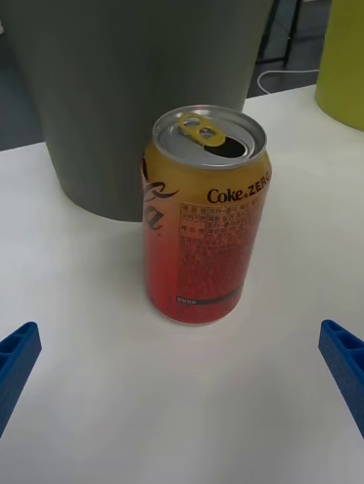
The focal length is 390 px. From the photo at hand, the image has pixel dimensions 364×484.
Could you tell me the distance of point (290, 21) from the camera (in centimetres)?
282.5

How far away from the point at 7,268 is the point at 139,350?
0.393 ft

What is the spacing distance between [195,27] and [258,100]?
0.298 metres

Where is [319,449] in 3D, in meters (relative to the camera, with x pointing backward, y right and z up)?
(-0.212, 0.074, -0.112)

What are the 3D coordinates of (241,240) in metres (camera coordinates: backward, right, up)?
(-0.200, 0.031, 0.001)

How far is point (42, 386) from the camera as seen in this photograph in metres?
0.228

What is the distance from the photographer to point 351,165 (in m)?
0.392

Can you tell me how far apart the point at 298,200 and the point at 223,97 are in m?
0.134

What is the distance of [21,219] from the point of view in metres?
0.320

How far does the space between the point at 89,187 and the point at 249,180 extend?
0.541ft

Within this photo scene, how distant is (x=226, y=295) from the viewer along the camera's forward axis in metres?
0.238

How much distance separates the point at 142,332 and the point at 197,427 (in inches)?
2.65

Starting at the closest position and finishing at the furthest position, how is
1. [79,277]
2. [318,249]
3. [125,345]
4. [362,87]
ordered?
[125,345] < [79,277] < [318,249] < [362,87]

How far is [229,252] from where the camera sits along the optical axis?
20.4 cm

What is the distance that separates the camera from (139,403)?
22.4 cm

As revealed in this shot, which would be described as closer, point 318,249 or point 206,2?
point 206,2

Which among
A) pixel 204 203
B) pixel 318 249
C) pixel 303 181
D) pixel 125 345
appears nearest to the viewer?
pixel 204 203

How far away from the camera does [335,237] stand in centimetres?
32.1

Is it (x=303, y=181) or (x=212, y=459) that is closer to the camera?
(x=212, y=459)

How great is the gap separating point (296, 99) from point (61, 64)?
0.357 meters

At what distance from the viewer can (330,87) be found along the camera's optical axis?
0.441m

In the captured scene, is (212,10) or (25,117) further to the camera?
(25,117)

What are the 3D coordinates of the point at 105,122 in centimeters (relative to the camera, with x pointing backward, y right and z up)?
(-24.9, -5.0, 7.9)
